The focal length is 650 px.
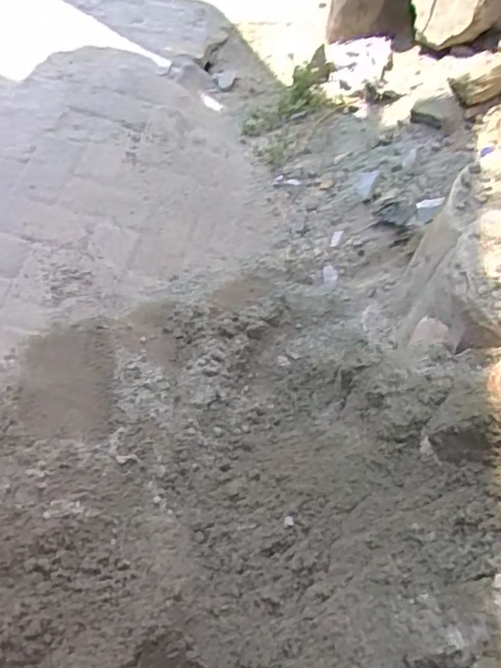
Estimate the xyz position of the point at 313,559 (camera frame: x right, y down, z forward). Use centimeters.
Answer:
(9.6, 34.0, 97.9)

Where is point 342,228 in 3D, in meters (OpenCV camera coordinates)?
(0.196, -0.224, 1.421)

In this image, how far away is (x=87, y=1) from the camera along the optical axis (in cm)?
167.6

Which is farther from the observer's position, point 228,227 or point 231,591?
point 228,227

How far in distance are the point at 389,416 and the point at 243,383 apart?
1.147ft

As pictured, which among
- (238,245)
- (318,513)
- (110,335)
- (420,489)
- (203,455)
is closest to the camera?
(420,489)

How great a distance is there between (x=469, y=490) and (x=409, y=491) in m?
0.091

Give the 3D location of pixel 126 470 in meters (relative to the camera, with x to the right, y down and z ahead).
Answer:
(-0.222, 0.244, 1.150)

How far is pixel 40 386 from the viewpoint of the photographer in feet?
4.006

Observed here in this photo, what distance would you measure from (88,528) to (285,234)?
2.436 ft

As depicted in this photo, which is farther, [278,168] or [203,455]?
[278,168]

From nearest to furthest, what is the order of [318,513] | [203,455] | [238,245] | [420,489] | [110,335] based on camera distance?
[420,489] → [318,513] → [203,455] → [110,335] → [238,245]

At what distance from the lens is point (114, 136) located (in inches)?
59.66

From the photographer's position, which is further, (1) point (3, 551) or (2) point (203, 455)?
(2) point (203, 455)

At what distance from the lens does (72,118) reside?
1.525m

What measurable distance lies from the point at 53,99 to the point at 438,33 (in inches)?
34.31

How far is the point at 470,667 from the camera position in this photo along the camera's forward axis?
0.735m

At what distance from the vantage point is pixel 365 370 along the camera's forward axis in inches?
43.64

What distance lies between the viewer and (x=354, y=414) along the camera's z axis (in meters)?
1.099

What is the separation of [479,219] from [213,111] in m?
0.812

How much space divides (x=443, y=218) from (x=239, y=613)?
0.726 metres

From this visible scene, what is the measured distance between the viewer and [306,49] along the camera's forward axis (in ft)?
5.443

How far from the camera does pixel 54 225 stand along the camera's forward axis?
1.393m
